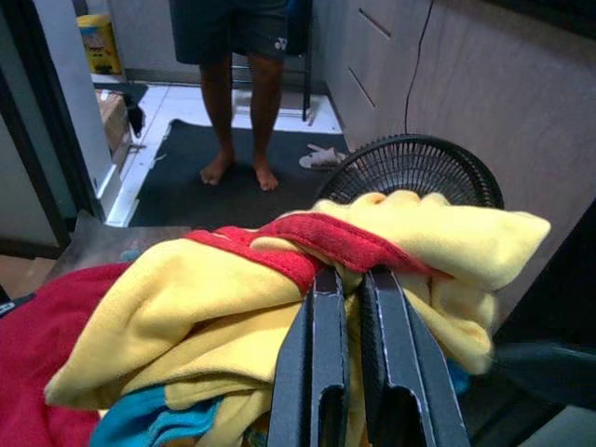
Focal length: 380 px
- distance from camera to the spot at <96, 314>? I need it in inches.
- 4.3 inches
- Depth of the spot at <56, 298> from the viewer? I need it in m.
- 0.400 metres
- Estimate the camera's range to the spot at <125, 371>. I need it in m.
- 0.110 metres
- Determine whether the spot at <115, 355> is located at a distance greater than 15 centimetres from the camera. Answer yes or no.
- no
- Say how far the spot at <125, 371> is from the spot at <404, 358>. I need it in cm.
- 8.1 centimetres
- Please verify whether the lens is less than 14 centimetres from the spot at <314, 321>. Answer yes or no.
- yes
